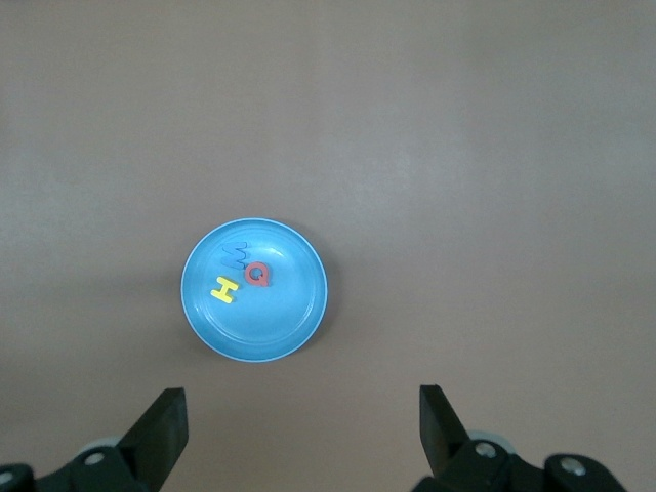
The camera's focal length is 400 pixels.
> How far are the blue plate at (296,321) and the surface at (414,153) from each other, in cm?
It comes to 29 cm.
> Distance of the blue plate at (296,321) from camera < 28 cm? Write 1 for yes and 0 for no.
0
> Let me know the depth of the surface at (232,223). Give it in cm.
Somewhere near 53 cm.
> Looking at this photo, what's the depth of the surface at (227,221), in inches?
I'd estimate 22 in.
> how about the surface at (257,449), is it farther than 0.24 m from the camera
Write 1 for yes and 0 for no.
1
